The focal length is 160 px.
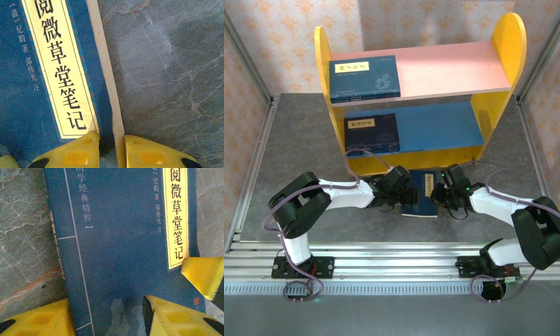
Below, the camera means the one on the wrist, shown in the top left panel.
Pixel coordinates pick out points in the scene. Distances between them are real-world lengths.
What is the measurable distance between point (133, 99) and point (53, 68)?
4.6 cm

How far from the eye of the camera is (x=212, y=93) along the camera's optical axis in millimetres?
62

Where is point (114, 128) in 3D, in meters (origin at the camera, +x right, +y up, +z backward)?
(0.001, -0.022, -0.080)

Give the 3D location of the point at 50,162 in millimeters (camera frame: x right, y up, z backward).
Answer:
(-24, -30, -62)

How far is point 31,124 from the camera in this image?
0.105m

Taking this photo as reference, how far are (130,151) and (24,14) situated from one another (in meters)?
0.090

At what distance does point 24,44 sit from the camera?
0.303 feet

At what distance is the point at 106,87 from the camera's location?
0.078 metres

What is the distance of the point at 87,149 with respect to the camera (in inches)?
2.84

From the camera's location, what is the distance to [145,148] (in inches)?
2.84

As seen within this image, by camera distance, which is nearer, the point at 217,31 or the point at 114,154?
the point at 217,31

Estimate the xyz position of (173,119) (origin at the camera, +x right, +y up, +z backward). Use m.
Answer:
(0.028, -0.016, -0.071)

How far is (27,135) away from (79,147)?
5.6cm

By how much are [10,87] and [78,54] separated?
0.195 ft

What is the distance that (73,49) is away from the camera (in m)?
0.080

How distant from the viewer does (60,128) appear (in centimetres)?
9.5

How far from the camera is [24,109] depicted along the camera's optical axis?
105 millimetres

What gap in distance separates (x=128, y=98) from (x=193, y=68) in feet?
0.105

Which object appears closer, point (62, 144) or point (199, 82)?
point (199, 82)

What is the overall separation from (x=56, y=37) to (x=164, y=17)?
0.053m

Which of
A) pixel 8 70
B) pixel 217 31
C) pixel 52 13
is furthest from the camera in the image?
pixel 8 70

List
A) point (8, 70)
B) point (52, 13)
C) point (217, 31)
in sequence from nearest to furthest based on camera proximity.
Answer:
point (217, 31), point (52, 13), point (8, 70)

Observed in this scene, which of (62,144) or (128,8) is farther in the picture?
(62,144)
